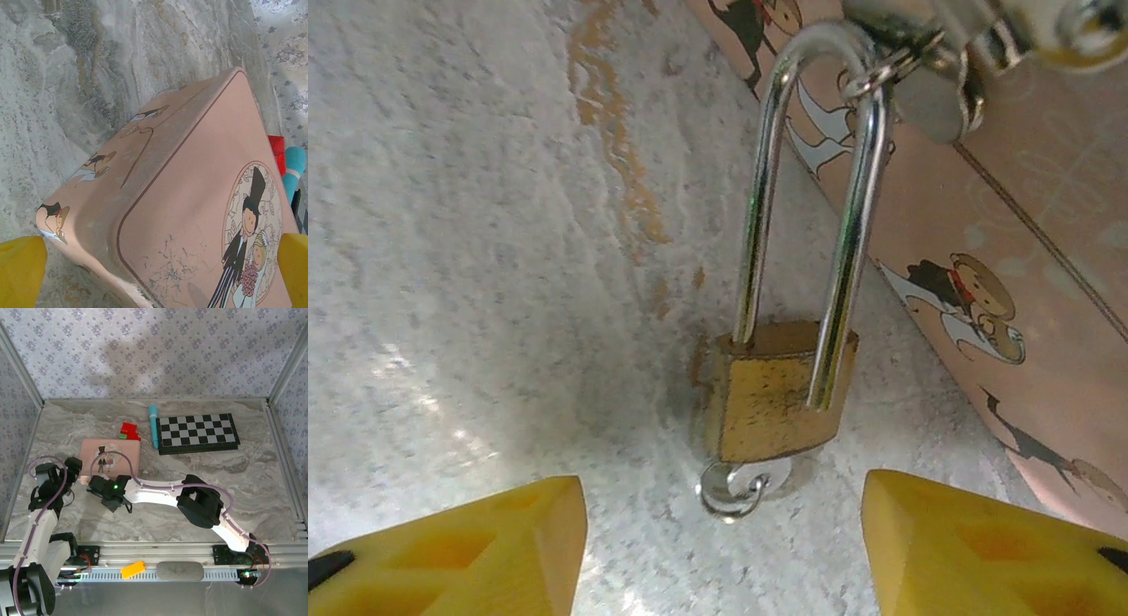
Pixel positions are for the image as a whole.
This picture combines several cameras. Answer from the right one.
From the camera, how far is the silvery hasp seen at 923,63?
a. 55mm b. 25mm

a.

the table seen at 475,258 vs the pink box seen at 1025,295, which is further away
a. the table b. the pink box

a.

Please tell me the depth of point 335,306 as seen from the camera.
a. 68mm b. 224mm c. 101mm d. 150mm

c.

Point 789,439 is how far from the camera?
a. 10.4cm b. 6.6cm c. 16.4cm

a.

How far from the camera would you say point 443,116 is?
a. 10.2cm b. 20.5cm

a.

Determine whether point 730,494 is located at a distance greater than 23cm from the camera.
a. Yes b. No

b.

